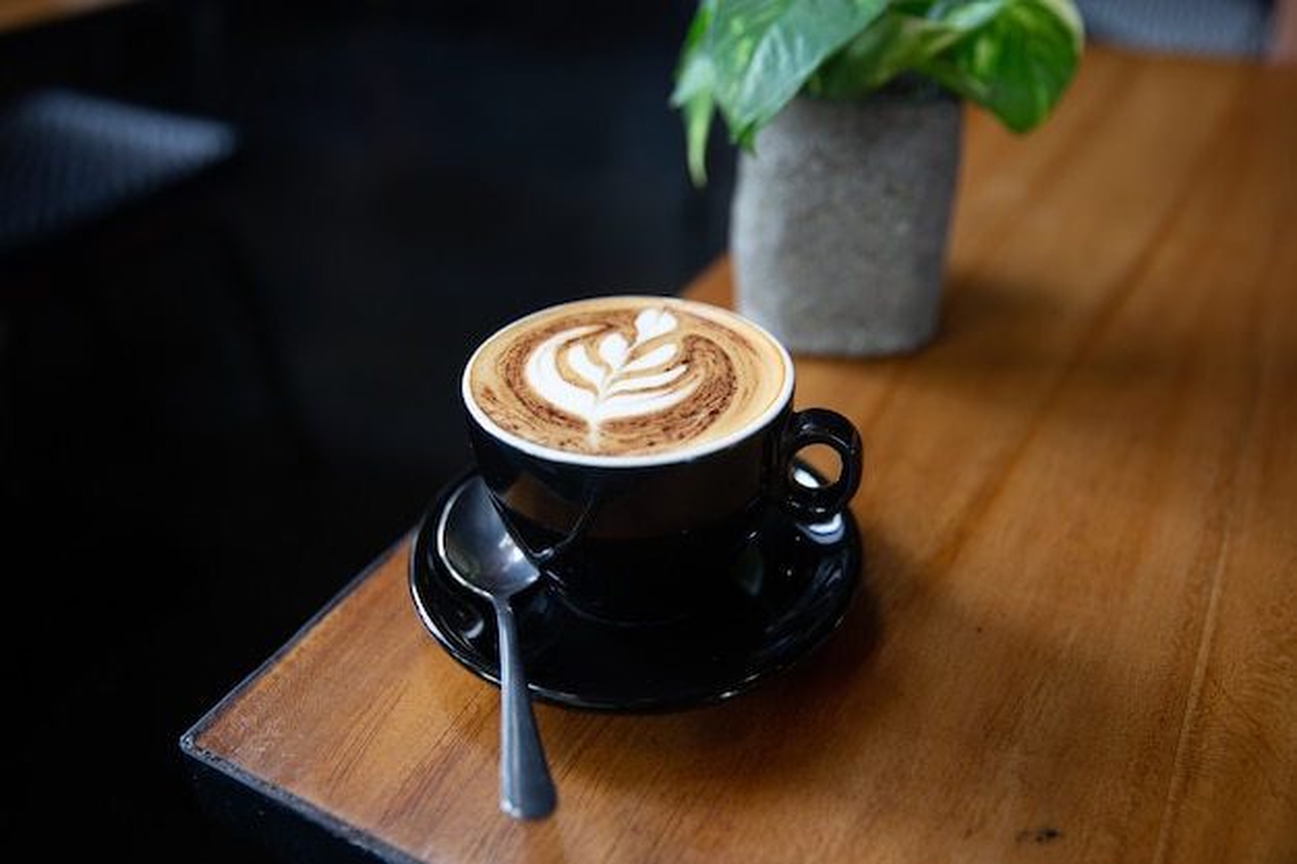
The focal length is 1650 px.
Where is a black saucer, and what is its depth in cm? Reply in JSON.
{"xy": [655, 655], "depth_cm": 51.4}
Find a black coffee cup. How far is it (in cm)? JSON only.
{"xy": [659, 494], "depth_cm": 49.0}
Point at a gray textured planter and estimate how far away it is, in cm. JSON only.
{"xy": [848, 222], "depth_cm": 66.7}
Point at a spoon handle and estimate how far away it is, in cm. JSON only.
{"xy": [519, 732], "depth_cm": 47.8}
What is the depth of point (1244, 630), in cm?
54.9
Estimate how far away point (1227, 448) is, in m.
0.64
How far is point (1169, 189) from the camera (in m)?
0.85
